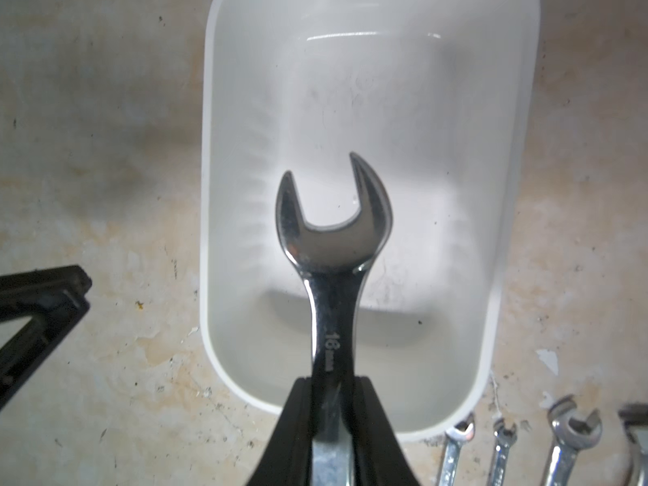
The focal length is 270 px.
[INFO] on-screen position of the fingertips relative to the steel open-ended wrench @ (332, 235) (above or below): below
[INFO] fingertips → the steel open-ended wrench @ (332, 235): 0.054 metres
